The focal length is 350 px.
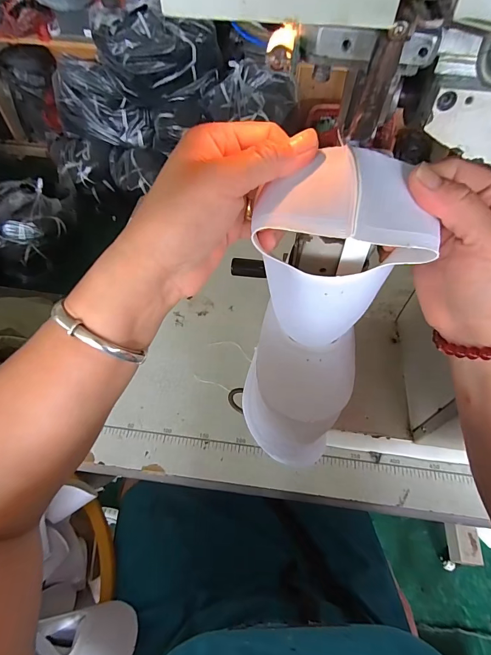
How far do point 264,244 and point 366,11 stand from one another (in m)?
0.114

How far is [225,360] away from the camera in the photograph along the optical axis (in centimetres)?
52.0

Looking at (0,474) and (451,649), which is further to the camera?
(451,649)

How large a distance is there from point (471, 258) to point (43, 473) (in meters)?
0.272

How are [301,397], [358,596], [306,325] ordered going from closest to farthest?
[306,325] < [301,397] < [358,596]

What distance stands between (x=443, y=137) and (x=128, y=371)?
0.712ft

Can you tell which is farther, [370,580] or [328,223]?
[370,580]

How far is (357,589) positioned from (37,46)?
254.1 centimetres

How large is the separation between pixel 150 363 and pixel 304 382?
11.57 inches

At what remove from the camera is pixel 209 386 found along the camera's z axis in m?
0.494

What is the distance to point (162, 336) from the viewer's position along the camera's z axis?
54.3 cm

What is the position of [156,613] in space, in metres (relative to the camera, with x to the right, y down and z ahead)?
(-0.116, 0.372, 0.440)

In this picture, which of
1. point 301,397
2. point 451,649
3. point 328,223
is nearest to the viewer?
point 328,223

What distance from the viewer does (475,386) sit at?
0.782 feet

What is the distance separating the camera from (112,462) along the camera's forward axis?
0.433 metres

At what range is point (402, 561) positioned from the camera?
102.8 cm

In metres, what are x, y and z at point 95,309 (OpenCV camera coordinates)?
(-0.082, -0.010, 0.191)

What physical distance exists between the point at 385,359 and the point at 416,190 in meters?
0.313

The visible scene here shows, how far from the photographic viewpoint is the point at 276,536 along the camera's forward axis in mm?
552

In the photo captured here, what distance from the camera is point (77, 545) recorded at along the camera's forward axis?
19.93 inches

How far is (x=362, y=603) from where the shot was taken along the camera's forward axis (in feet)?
1.495

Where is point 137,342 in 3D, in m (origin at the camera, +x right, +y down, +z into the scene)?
(-0.067, 0.010, 0.214)

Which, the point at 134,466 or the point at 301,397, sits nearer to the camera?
the point at 301,397
